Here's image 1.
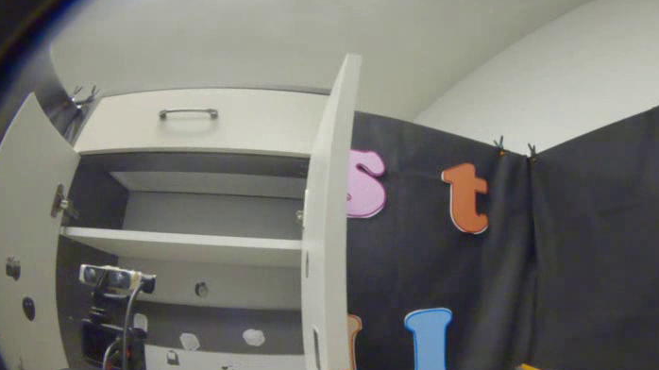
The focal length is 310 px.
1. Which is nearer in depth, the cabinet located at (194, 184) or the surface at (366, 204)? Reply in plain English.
Of the two, the cabinet located at (194, 184) and the surface at (366, 204), the one nearest the camera is the cabinet located at (194, 184).
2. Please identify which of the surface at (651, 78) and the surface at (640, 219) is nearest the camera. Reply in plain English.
The nearer to the camera, of the surface at (651, 78) and the surface at (640, 219), is the surface at (640, 219).
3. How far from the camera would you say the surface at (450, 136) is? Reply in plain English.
Measured from the camera, the surface at (450, 136) is 104.1 cm away.
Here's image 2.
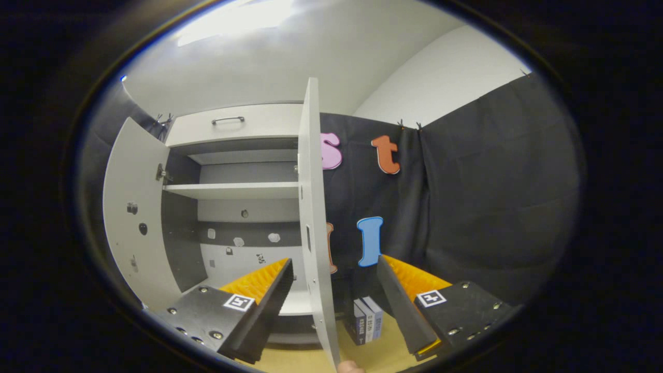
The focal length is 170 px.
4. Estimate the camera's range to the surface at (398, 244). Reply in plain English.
Looking through the camera, the surface at (398, 244) is about 75.4 cm away.
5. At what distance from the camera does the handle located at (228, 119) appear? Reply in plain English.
The photo places the handle located at (228, 119) at a depth of 42.9 cm.
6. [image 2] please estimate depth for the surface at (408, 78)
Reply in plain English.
The surface at (408, 78) has a depth from the camera of 112.6 cm.
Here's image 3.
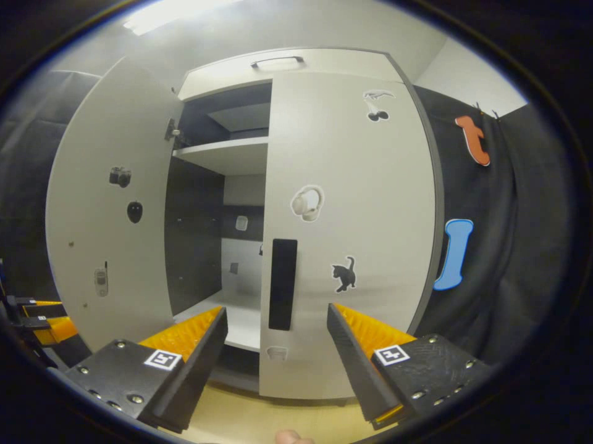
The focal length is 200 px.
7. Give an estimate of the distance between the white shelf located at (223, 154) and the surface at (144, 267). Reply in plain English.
The Euclidean distance from the white shelf located at (223, 154) to the surface at (144, 267) measures 32.4 cm.
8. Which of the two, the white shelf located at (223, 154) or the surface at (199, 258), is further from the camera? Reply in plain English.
Checking the white shelf located at (223, 154) against the surface at (199, 258), the farther from the camera turns out to be the surface at (199, 258).
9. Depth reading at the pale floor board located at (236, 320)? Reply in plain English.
The pale floor board located at (236, 320) lies at roughly 44.3 cm from the camera.
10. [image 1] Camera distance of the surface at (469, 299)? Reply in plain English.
The estimated depth of the surface at (469, 299) from the camera is 70.3 cm.
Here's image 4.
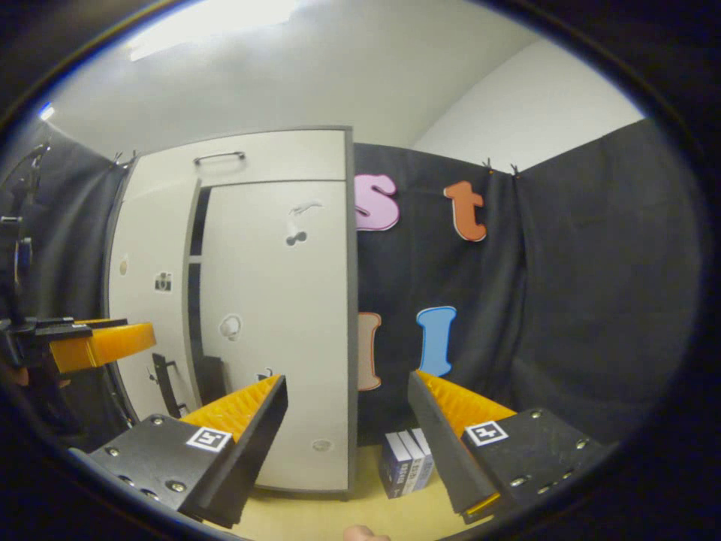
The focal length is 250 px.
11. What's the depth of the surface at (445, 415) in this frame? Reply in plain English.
The depth of the surface at (445, 415) is 9.0 cm.
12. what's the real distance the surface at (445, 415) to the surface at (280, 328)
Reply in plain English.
The distance from the surface at (445, 415) to the surface at (280, 328) is 30.6 cm.
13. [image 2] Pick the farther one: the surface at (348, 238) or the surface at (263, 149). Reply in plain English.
As for the surface at (348, 238) and the surface at (263, 149), the farther away is the surface at (348, 238).
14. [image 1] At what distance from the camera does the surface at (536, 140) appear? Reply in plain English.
The z-distance from the camera to the surface at (536, 140) is 106.6 cm.
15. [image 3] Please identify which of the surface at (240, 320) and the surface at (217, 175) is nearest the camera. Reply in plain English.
From the camera's viewpoint, the closer of the surface at (240, 320) and the surface at (217, 175) is the surface at (240, 320).
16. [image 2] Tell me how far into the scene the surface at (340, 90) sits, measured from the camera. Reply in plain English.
The surface at (340, 90) lies at roughly 169.0 cm from the camera.
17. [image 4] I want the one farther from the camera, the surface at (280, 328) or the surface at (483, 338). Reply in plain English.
Between the surface at (280, 328) and the surface at (483, 338), the greater distance from the camera belongs to the surface at (483, 338).
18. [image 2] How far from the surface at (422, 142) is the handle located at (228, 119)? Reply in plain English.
From the handle located at (228, 119) to the surface at (422, 142) it is 106.1 cm.
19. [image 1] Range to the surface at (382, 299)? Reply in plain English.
The camera is separated from the surface at (382, 299) by 70.4 cm.
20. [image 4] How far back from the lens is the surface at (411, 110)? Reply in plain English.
Relative to the camera, the surface at (411, 110) sits at a depth of 152.2 cm.
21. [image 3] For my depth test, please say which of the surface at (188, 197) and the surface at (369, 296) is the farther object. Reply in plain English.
Of the two, the surface at (188, 197) and the surface at (369, 296), the farther is the surface at (188, 197).
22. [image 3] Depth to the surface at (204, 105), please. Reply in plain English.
The depth of the surface at (204, 105) is 37.7 cm.
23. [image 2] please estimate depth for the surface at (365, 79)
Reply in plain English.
The camera depth at the surface at (365, 79) is 148.9 cm.
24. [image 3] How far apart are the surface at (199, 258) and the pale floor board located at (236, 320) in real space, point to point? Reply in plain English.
Measured in 3D, the distance from the surface at (199, 258) to the pale floor board located at (236, 320) is 22.7 cm.
